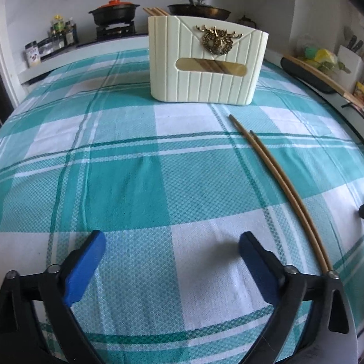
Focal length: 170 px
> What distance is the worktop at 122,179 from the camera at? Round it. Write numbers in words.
fourteen centimetres
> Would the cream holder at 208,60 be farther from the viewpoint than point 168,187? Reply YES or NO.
YES
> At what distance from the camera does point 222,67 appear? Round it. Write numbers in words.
nineteen centimetres
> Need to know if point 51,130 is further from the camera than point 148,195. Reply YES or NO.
YES
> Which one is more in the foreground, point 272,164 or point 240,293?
point 240,293
